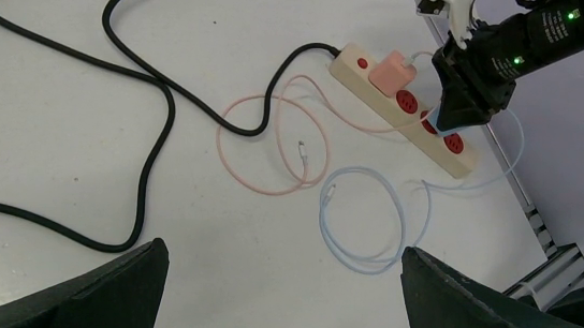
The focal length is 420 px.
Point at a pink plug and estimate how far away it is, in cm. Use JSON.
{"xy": [391, 75], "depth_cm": 52.4}
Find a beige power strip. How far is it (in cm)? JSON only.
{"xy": [453, 153], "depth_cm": 58.3}
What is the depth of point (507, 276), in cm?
59.5
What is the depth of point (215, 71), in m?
0.470
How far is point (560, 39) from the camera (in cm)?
38.3
